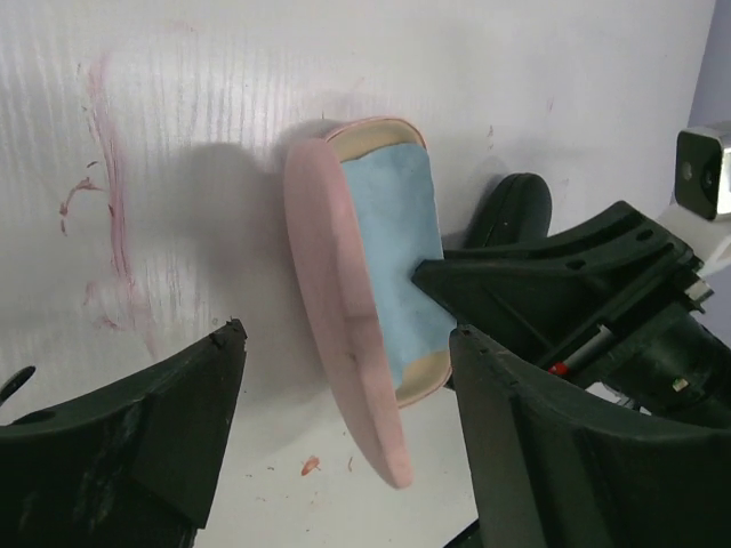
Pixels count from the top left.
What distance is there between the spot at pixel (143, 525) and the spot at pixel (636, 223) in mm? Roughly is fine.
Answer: The distance is about 246 millimeters.
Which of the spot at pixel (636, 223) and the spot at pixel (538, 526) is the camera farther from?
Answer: The spot at pixel (636, 223) is further away.
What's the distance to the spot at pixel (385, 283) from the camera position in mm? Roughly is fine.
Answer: It's roughly 232 millimeters from the lens.
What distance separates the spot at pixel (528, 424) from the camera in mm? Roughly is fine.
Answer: Approximately 82 millimeters.
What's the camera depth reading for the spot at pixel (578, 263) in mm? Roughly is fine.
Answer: Estimated at 220 millimeters.
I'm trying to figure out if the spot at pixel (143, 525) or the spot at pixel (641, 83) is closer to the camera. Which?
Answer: The spot at pixel (143, 525), by the look of it.
